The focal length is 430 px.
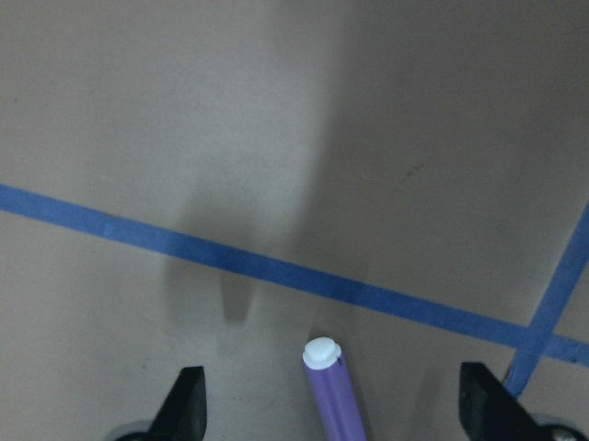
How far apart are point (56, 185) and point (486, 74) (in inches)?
6.09

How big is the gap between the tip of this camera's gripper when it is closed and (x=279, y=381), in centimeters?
2.8

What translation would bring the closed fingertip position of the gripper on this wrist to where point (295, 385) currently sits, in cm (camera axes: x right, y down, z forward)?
(-1.3, 1.1, 1.8)

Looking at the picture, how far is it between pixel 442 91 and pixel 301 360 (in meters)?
0.12

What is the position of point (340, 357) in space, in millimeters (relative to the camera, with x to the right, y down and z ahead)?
(16, 52, 163)

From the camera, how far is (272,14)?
13.7 centimetres

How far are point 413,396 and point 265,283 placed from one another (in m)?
0.08

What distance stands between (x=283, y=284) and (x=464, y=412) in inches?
3.00

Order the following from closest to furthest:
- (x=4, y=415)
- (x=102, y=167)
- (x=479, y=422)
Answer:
(x=479, y=422)
(x=102, y=167)
(x=4, y=415)

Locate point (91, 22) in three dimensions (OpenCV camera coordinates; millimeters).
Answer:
(-67, -65, 139)

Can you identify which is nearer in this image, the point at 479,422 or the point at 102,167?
the point at 479,422

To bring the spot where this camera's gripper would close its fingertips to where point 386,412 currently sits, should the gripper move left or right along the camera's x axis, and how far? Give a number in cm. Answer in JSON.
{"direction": "right", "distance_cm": 2.6}

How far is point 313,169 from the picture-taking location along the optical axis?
0.497 feet

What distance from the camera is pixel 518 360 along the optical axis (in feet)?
0.57

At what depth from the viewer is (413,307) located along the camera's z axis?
167 mm

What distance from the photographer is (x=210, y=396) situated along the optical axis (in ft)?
0.59

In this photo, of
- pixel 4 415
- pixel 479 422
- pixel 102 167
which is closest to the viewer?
pixel 479 422

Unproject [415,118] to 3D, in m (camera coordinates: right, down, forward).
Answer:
(0.041, -0.035, 0.146)

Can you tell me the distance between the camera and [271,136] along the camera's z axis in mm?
148

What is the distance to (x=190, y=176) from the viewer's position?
0.15 metres

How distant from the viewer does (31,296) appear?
168 millimetres

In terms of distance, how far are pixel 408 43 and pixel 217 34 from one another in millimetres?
62

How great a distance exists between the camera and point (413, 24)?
0.451ft

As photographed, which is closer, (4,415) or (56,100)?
(56,100)

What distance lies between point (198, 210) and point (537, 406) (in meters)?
0.16

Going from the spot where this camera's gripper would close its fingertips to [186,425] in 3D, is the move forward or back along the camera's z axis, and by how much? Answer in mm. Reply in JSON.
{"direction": "back", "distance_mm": 39}
